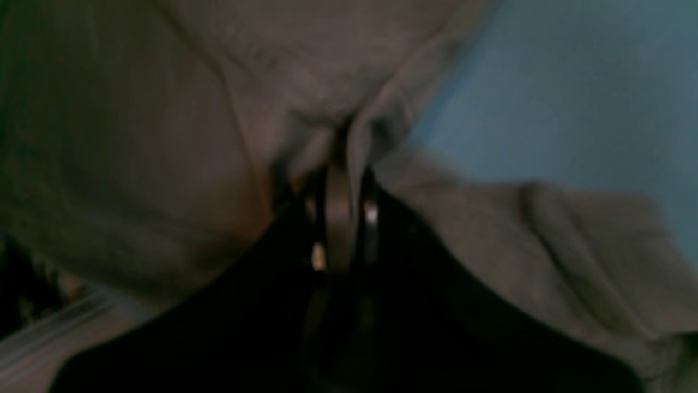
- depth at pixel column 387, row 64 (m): 0.113
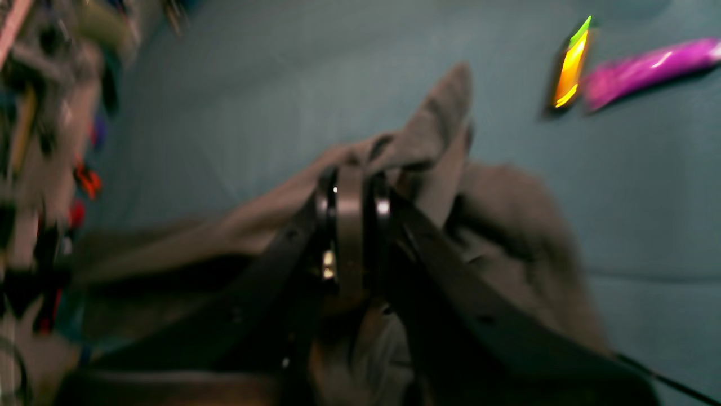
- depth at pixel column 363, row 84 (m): 0.297
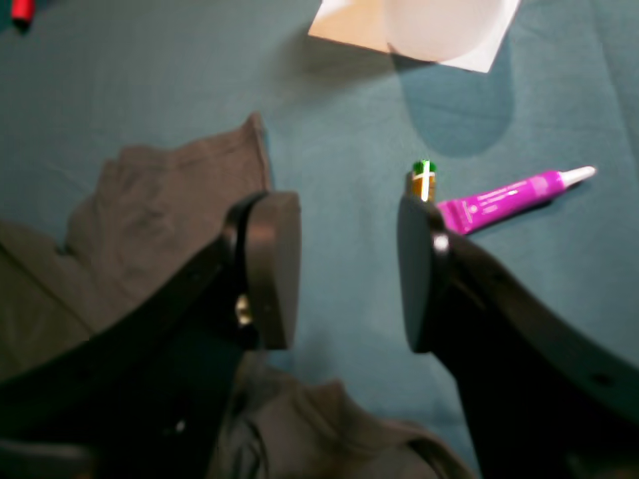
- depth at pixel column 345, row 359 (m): 0.223
